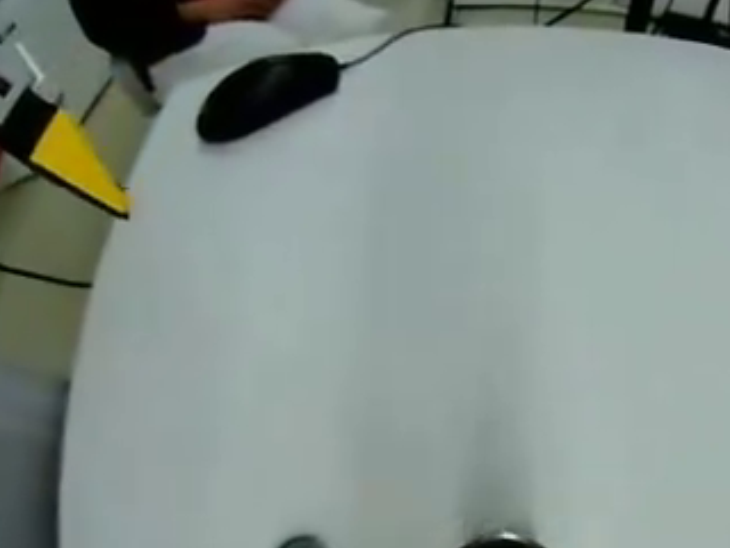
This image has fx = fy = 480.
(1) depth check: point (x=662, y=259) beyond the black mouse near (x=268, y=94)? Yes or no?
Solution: No.
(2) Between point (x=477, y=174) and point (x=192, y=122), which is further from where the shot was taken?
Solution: Point (x=192, y=122).
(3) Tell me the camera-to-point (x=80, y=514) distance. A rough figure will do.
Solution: 0.22 m.
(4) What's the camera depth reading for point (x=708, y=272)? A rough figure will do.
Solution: 0.21 m.
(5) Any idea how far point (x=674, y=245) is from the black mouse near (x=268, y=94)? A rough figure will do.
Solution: 0.28 m.
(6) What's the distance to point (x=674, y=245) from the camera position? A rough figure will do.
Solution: 0.23 m.
